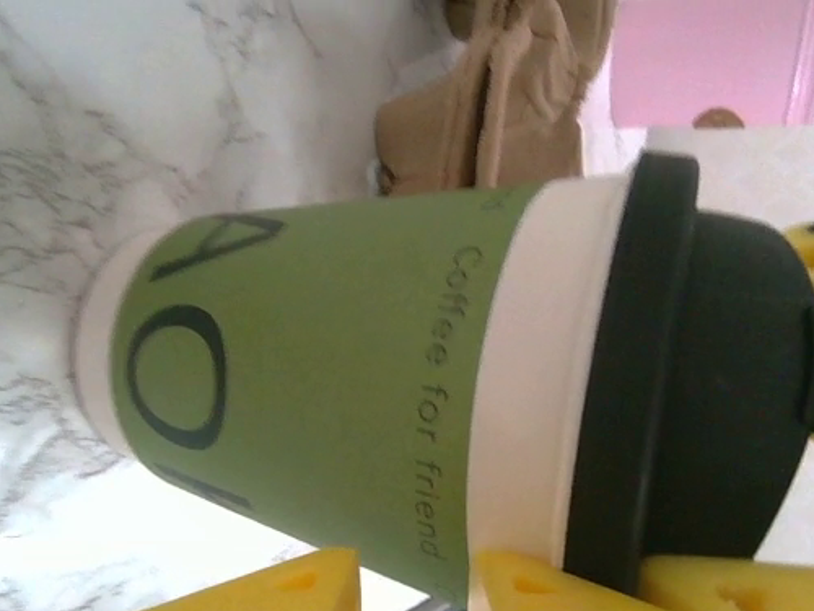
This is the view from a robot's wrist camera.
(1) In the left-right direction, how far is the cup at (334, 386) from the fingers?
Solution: left 1.3 cm
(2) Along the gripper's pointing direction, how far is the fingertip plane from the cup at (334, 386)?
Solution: around 1.7 cm
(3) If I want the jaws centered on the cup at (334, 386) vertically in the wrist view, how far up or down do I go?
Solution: up 2.3 cm
